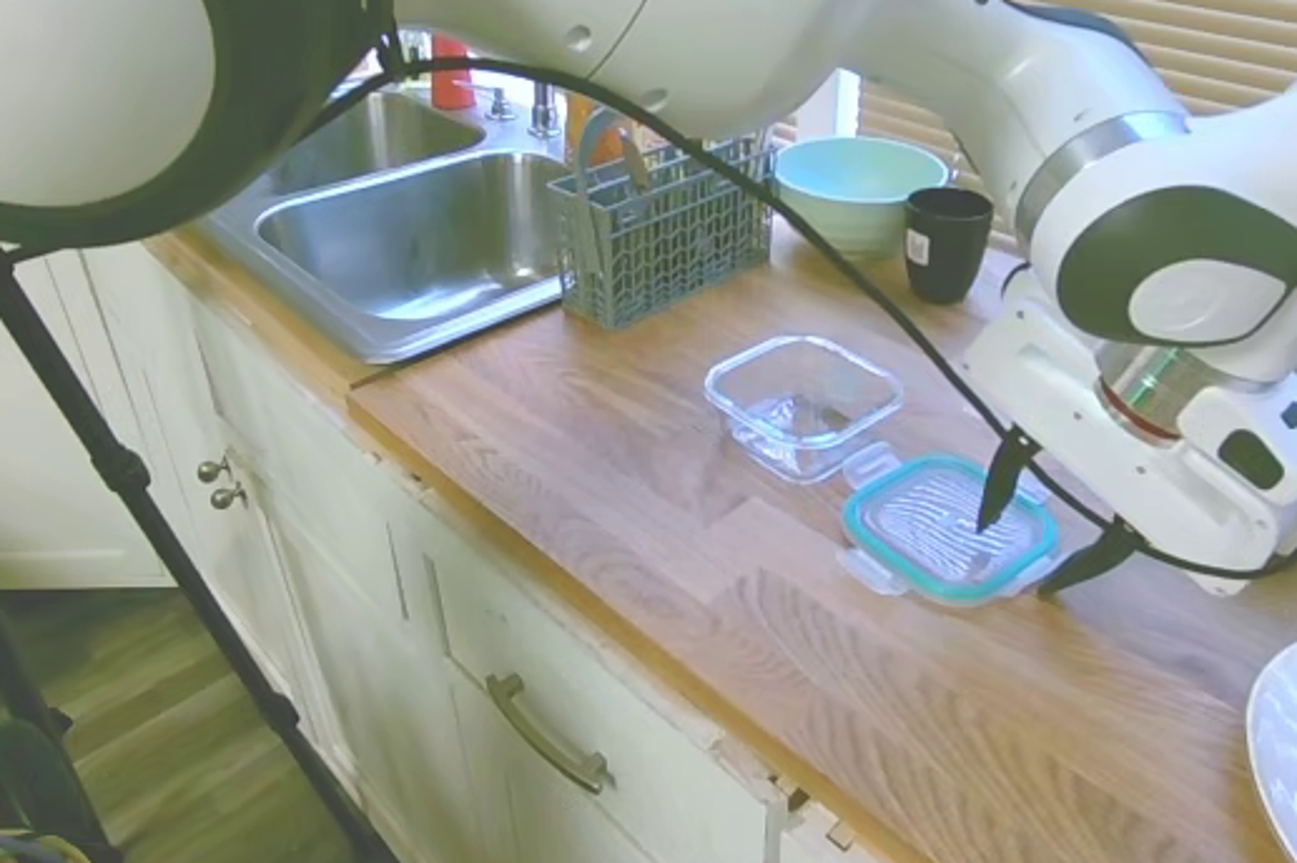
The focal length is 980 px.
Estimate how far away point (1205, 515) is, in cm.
51.2
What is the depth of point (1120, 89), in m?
0.424
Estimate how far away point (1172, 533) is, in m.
0.529
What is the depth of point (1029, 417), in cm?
57.8
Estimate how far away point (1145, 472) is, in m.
0.531
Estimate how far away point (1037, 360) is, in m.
0.566
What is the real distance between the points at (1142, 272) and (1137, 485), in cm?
19.3
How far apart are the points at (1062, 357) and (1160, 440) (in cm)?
6.8
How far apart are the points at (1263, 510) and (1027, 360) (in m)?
0.144
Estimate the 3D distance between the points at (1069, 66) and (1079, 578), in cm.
31.5
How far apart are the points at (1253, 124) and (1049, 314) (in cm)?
17.2
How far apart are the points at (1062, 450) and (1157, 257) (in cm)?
21.0
